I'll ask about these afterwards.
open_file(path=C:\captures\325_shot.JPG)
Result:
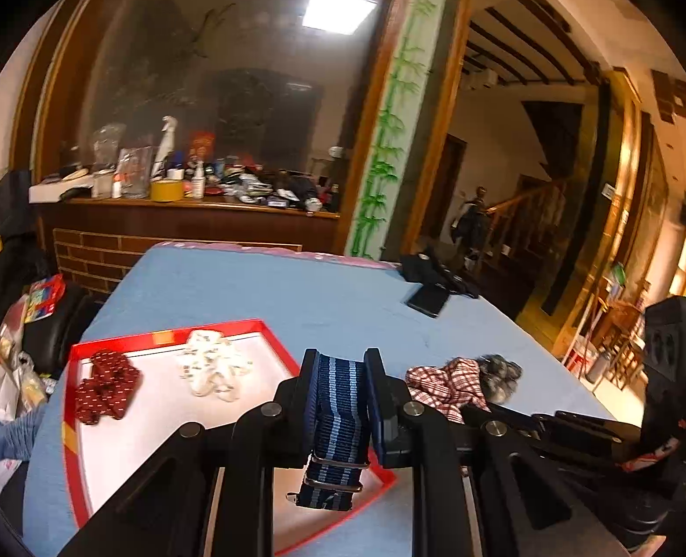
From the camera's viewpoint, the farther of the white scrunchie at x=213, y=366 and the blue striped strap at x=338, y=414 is the white scrunchie.
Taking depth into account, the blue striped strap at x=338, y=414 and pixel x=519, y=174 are 575.6 cm apart.
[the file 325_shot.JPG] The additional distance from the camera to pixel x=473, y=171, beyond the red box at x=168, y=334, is 409.4 cm.
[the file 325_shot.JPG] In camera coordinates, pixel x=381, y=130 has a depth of 87.3 cm.
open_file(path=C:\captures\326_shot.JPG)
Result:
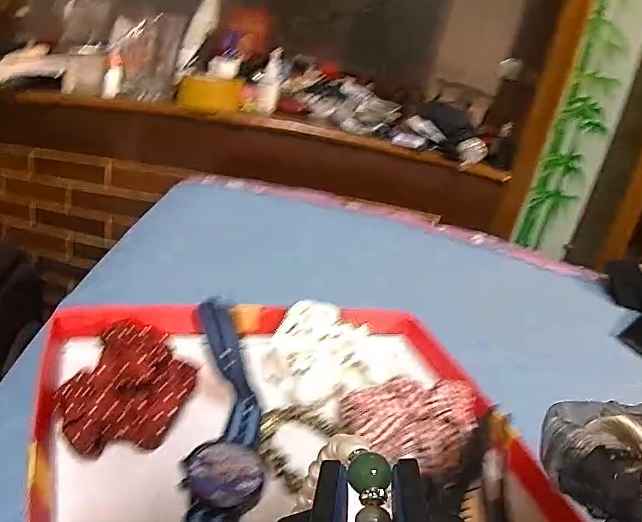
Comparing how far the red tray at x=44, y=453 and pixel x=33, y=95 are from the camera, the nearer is the red tray at x=44, y=453.
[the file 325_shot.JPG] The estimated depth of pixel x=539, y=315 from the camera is 167.6 cm.
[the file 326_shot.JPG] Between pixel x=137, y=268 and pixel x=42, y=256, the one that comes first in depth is pixel x=137, y=268.
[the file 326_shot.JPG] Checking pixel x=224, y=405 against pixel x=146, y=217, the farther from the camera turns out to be pixel x=146, y=217.
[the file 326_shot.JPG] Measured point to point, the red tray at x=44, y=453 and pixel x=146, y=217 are 35.8 cm apart.
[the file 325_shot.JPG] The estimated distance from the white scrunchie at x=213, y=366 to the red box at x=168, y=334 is 8.8 cm.
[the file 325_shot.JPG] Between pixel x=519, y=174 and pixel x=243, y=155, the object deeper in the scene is pixel x=519, y=174.
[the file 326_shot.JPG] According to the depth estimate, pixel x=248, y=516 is 20.3 cm from the camera.
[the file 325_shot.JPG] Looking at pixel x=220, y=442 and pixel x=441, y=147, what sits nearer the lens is pixel x=220, y=442.
